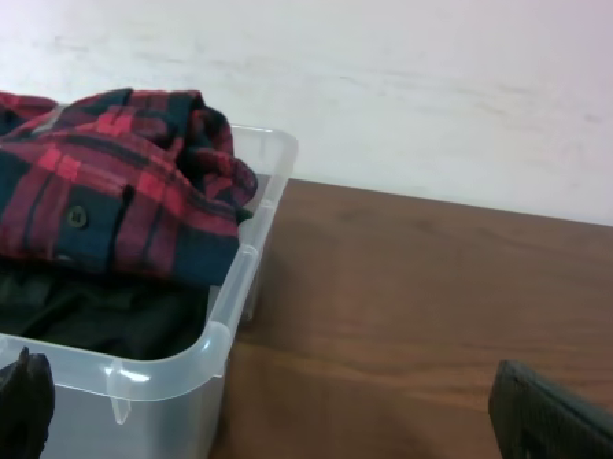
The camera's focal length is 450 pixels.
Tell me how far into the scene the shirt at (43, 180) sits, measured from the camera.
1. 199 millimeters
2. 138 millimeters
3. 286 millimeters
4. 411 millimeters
1. 199 millimeters

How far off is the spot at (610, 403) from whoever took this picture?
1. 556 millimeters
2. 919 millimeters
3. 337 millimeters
3. 337 millimeters

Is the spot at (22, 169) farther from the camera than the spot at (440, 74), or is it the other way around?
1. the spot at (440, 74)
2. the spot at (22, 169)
1. the spot at (440, 74)

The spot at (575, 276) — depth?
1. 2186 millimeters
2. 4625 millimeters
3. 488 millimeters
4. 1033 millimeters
3. 488 millimeters

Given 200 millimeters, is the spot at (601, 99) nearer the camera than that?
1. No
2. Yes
1. No

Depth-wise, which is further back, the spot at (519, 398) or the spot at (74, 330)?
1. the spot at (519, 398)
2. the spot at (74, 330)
2. the spot at (74, 330)

